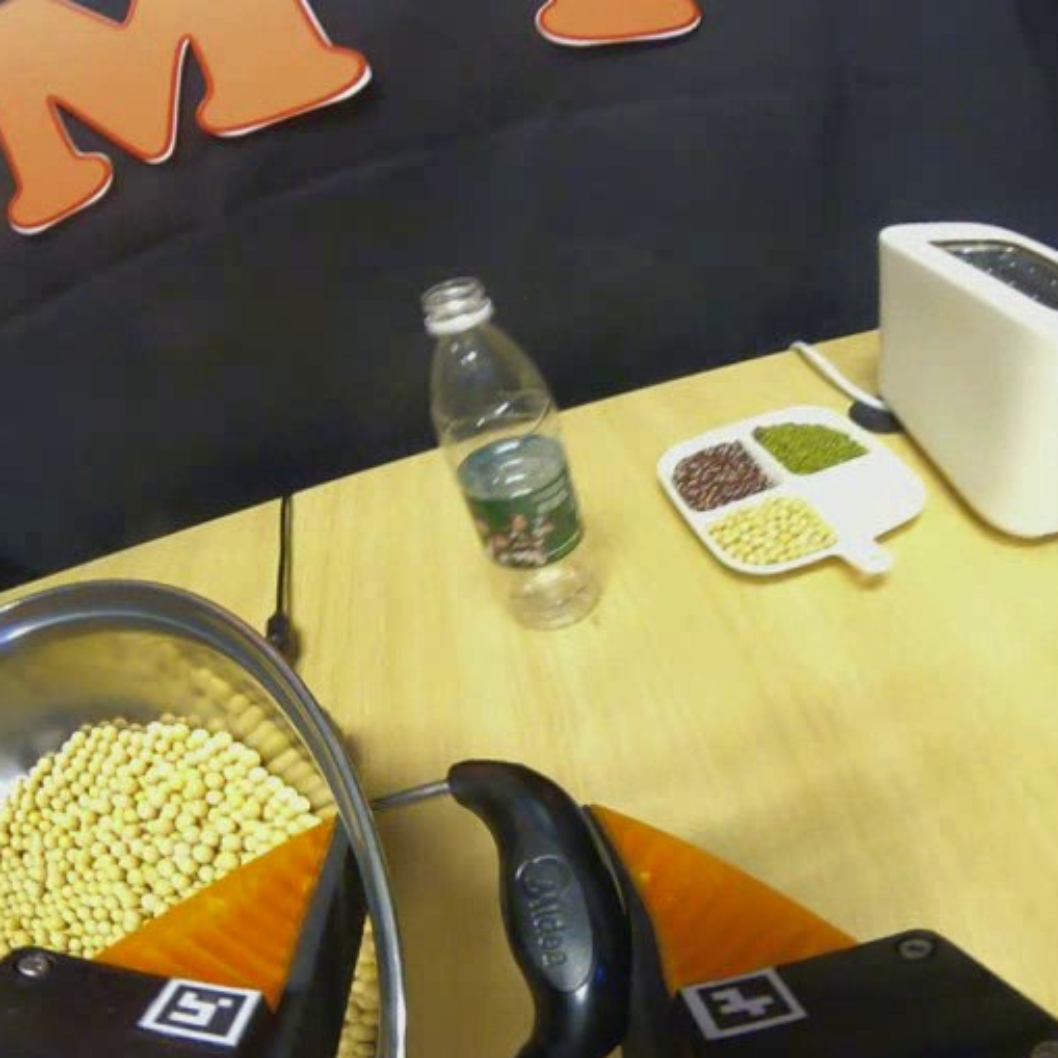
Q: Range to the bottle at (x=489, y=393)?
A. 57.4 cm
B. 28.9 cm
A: B. 28.9 cm
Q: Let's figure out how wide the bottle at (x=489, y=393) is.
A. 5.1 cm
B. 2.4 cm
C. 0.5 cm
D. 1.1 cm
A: A. 5.1 cm
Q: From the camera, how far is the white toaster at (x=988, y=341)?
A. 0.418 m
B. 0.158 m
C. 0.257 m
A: C. 0.257 m
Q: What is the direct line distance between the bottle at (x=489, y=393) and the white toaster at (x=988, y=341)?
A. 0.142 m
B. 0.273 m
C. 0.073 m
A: B. 0.273 m
